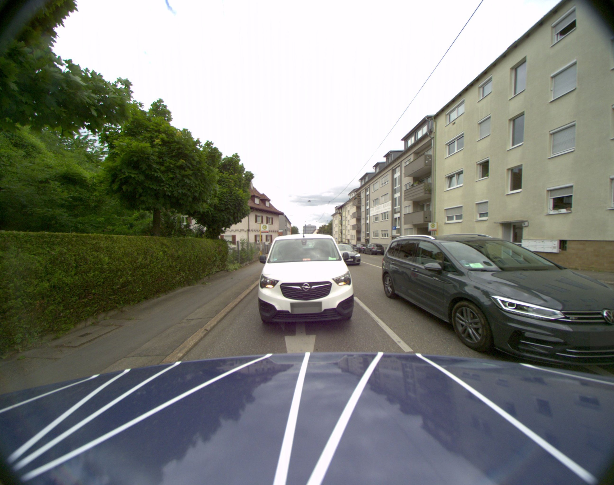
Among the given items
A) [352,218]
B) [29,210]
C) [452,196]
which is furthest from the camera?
[352,218]

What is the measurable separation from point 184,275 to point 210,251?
6.78 ft

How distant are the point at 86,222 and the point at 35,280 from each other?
6.94 metres

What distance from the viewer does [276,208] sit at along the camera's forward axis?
37342 millimetres

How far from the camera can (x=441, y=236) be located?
1998cm

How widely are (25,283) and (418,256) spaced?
625 cm

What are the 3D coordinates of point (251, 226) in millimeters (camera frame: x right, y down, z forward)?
(-7797, -2508, 29693)

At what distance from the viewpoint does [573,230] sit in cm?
1026

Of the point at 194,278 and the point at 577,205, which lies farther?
the point at 577,205

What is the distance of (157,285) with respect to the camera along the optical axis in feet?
18.0

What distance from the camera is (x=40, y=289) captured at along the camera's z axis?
9.95 ft

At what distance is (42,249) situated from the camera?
3.18 meters

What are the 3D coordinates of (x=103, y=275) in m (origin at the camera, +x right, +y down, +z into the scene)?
(-3.77, 0.55, 3.98)

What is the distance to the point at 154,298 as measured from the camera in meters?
5.57

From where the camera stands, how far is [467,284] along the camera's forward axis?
3136mm

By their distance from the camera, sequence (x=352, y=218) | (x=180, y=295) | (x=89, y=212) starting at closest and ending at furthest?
(x=180, y=295) < (x=89, y=212) < (x=352, y=218)

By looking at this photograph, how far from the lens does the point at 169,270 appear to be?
5923mm

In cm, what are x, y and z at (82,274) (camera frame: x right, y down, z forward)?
(-379, 49, 362)

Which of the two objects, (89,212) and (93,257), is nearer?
(93,257)

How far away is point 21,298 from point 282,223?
5388cm

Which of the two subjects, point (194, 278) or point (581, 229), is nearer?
point (194, 278)

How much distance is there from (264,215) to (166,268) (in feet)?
91.1

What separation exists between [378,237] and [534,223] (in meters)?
24.9
